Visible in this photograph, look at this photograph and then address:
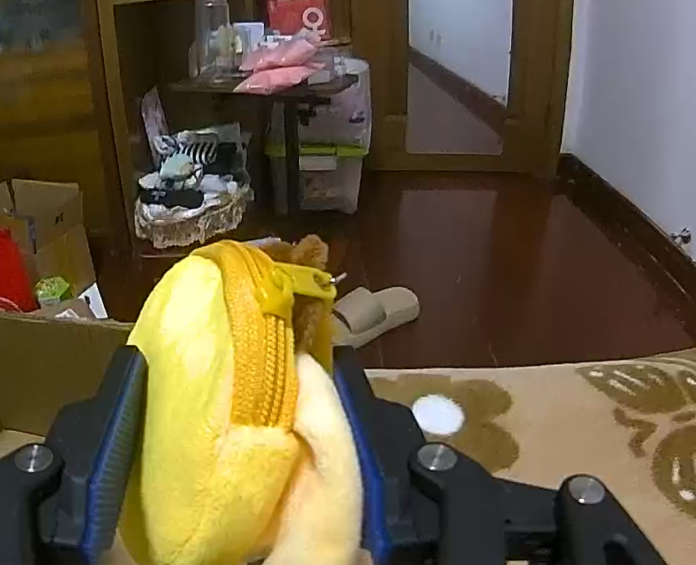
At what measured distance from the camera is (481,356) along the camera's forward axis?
1.131 meters

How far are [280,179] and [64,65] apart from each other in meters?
0.689

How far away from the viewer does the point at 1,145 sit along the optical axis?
1.184 meters

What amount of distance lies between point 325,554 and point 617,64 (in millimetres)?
1897

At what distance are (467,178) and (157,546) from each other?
78.42 inches

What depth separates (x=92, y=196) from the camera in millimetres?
1267

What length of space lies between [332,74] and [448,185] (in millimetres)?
898

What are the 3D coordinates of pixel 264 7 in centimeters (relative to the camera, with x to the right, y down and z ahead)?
(-22.9, -84.2, 141.1)

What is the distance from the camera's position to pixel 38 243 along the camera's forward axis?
98.0 centimetres

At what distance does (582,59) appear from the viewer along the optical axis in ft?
5.685

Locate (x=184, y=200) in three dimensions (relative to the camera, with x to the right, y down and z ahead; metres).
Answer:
(-0.382, -0.192, 1.163)

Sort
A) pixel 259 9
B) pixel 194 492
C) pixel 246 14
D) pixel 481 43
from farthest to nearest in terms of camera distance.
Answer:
pixel 481 43 > pixel 259 9 > pixel 246 14 > pixel 194 492

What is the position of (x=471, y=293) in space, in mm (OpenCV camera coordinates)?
(321, 32, 1321)

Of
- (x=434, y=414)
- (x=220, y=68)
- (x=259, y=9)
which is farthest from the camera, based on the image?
(x=259, y=9)

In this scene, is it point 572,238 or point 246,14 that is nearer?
point 246,14

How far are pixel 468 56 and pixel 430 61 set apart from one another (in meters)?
0.148

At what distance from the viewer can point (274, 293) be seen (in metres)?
0.098

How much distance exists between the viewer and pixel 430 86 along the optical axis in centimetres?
180.8

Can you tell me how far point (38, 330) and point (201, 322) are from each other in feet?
0.678

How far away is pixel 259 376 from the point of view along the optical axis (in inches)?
3.47

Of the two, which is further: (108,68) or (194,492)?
(108,68)

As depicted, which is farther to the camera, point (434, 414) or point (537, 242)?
point (537, 242)

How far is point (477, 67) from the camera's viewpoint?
1773 mm
